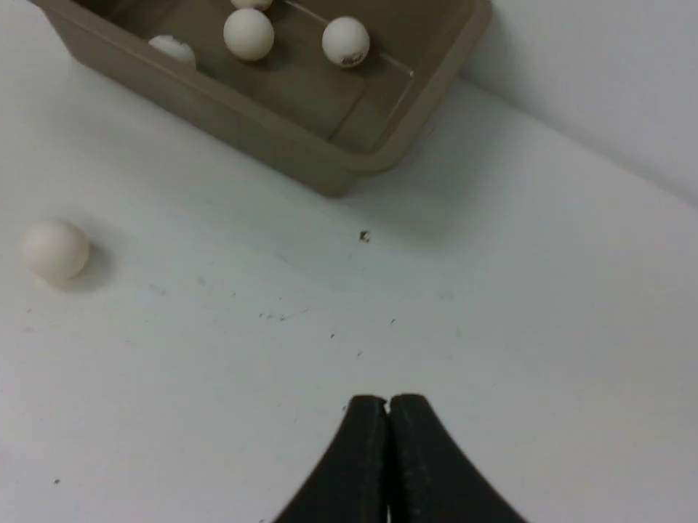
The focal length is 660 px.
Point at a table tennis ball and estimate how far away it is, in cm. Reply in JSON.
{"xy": [246, 30], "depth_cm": 51.6}
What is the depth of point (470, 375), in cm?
47.3
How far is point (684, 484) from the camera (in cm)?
47.1
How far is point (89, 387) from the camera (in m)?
0.415
